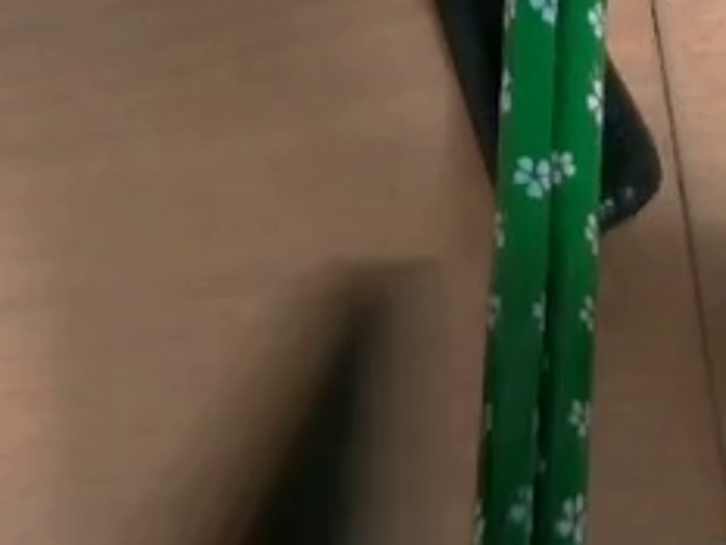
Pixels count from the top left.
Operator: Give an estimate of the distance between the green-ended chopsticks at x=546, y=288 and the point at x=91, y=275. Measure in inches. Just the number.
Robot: 2.9
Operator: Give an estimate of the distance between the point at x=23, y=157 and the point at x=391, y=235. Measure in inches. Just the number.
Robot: 2.2
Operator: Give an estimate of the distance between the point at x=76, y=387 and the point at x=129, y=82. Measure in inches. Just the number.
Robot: 1.8
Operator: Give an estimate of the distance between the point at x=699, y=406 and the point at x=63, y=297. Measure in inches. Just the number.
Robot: 3.6
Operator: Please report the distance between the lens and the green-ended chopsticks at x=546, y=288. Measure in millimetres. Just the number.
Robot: 109
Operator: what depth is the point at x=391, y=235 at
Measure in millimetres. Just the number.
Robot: 148
